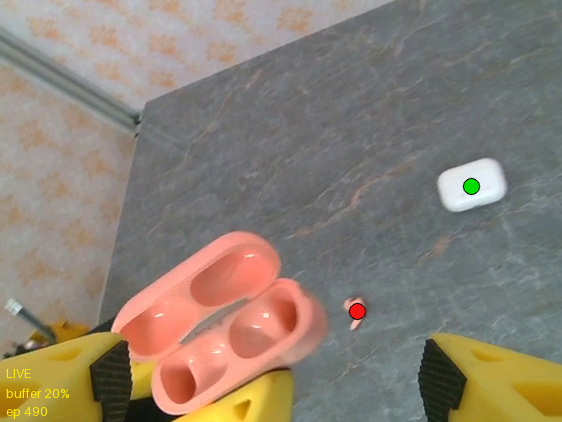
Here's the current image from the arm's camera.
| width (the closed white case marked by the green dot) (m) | 0.04 |
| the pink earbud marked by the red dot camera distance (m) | 0.45 |
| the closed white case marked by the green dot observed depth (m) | 0.41 |
